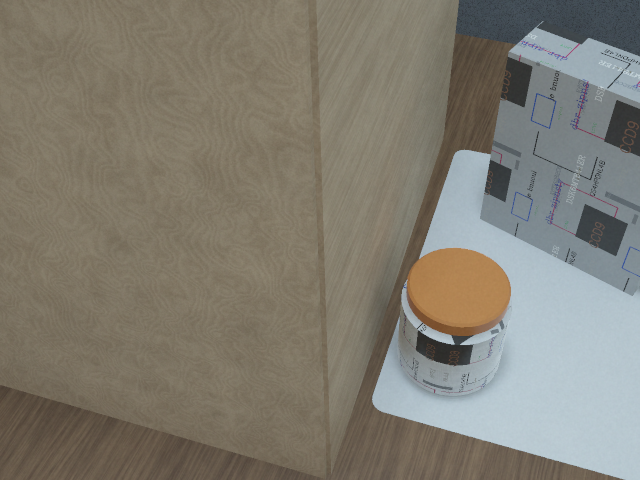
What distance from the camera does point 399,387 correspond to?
2.229ft

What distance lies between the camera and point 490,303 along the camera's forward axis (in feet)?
2.015

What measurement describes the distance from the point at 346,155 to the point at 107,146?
0.420ft

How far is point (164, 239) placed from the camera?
46.6 cm

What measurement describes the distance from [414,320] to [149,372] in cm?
20.6

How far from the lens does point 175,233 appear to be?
0.459 metres

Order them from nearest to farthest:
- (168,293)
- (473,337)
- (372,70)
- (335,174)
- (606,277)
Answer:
(335,174)
(372,70)
(168,293)
(473,337)
(606,277)

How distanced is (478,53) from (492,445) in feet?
1.799

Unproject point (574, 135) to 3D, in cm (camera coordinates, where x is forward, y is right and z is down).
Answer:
(67.3, 21.4, -8.8)

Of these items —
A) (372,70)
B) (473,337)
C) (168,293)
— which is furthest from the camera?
(473,337)

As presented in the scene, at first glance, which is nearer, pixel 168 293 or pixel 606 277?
pixel 168 293

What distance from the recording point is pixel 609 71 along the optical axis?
0.642m

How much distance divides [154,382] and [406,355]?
0.677 ft

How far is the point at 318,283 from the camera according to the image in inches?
17.95

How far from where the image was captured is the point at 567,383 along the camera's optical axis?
67.8 centimetres

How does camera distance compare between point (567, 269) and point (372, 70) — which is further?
point (567, 269)

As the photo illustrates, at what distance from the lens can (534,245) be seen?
0.783m

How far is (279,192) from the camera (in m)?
0.407

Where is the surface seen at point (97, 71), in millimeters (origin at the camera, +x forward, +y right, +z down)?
(386, -107, -81)

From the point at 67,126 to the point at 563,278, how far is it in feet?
1.650

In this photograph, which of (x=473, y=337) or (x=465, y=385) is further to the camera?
(x=465, y=385)

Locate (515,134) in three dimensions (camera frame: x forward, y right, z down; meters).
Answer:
(0.715, 0.174, -0.094)

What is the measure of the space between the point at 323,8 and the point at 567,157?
1.358ft
